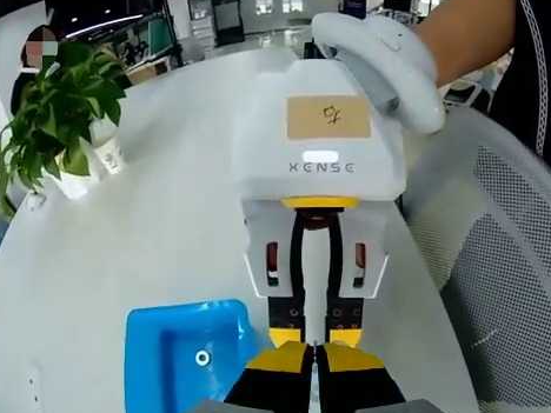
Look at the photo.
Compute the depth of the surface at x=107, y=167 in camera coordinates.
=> Approximately 0.471 meters.
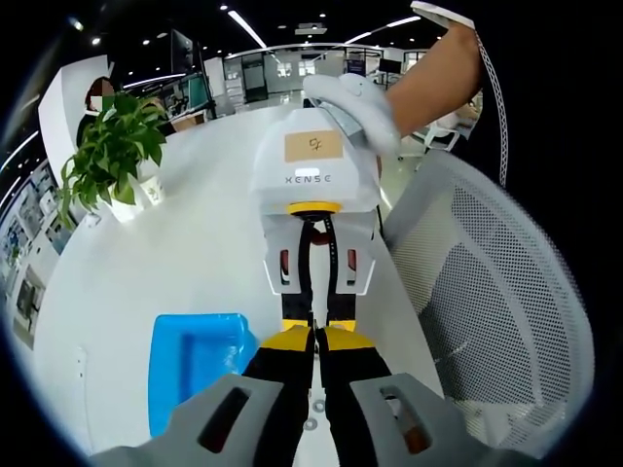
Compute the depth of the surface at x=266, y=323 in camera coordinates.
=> Approximately 0.228 meters.
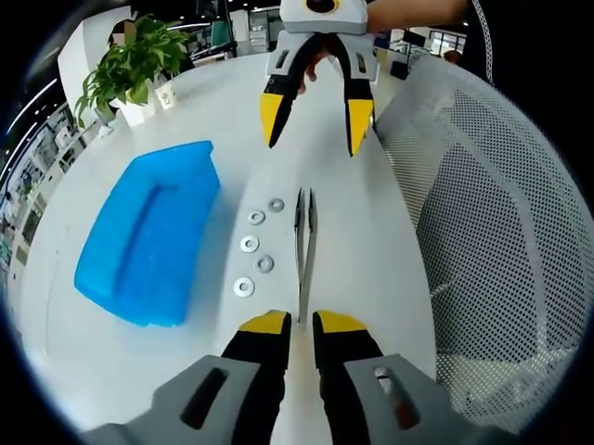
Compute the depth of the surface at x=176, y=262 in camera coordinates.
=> Approximately 0.121 meters.
